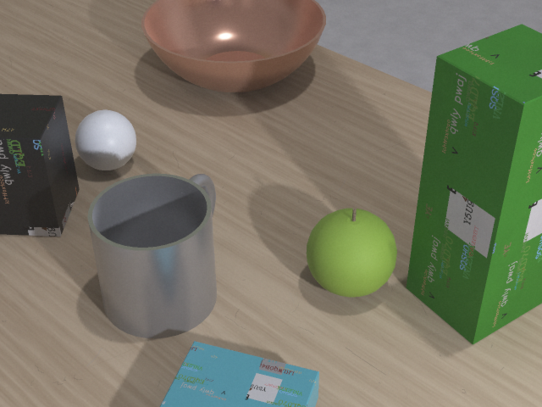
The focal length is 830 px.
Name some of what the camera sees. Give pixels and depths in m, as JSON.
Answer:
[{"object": "bowl", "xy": [234, 40], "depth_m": 0.910}, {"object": "mug", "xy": [160, 274], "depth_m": 0.544}]

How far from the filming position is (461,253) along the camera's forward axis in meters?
0.547

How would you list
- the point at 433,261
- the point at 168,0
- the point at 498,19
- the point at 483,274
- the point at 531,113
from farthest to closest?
the point at 498,19, the point at 168,0, the point at 433,261, the point at 483,274, the point at 531,113

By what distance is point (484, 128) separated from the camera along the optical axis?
48.6 cm

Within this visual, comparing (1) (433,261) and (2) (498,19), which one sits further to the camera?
(2) (498,19)

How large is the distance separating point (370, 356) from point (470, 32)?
247.4 centimetres

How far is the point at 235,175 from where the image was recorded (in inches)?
28.76

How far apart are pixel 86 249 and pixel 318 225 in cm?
18.8

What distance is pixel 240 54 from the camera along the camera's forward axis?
895 millimetres

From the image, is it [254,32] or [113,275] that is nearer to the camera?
[113,275]

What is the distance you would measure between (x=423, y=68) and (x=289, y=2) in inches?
72.74

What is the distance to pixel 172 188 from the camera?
0.597 metres

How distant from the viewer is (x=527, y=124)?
1.529 ft

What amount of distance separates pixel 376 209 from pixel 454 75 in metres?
0.216

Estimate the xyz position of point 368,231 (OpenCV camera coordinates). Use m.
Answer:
(0.068, 0.020, 0.579)

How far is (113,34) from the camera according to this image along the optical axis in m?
0.943

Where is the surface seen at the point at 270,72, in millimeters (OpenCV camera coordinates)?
(0, -124, 788)

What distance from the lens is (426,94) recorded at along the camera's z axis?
83.6cm
